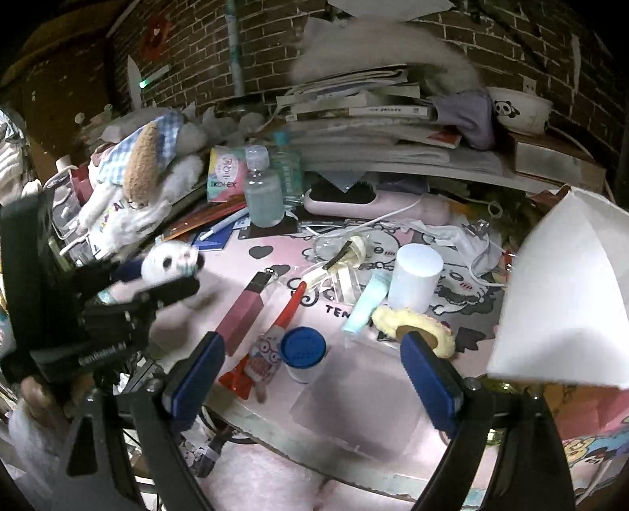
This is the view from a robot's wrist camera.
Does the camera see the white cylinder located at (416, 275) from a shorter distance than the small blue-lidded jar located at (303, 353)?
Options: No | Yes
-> No
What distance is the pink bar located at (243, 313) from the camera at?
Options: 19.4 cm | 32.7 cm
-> 19.4 cm
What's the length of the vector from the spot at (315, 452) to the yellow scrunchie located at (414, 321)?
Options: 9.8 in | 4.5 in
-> 4.5 in
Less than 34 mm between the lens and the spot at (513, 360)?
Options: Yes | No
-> No
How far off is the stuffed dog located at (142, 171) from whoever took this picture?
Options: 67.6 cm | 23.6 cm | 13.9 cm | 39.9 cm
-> 23.6 cm
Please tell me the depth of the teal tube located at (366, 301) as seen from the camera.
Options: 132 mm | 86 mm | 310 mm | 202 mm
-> 202 mm
